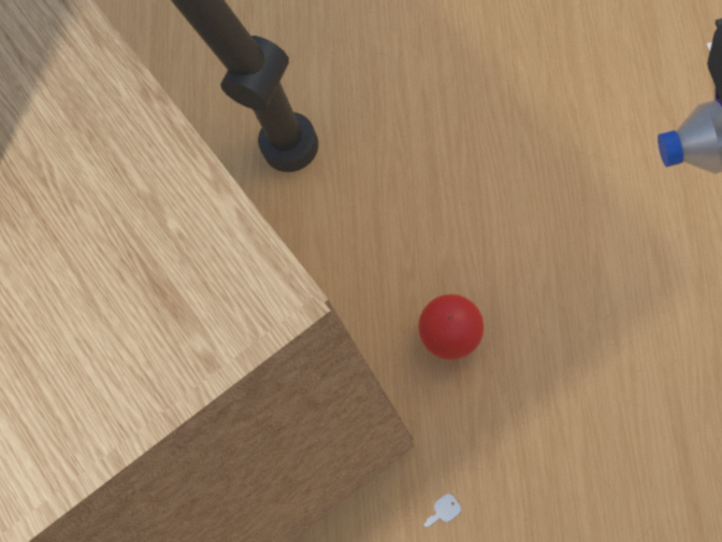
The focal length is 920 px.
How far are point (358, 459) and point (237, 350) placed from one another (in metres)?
0.42

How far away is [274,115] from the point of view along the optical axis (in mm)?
1153

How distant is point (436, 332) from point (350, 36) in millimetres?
485

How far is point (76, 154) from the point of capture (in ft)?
2.16

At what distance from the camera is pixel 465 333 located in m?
1.09

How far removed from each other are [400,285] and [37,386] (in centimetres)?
64.4

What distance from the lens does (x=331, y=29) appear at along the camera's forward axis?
1336 millimetres

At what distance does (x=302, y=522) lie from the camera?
3.435 ft

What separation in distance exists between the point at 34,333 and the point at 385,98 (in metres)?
0.77

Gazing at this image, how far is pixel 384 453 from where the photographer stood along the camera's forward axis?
1039 millimetres

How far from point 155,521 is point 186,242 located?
224 mm

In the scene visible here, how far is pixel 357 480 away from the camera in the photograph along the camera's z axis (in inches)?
41.73

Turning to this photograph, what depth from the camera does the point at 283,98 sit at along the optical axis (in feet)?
3.75

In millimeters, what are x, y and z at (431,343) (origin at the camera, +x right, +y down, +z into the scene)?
(84, 87, 1100)

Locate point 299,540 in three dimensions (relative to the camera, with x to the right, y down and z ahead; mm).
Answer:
(-74, 321, 1104)

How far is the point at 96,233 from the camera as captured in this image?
0.64 metres

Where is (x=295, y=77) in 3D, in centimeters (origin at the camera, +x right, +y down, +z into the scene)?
(-9.2, -27.5, 131.8)
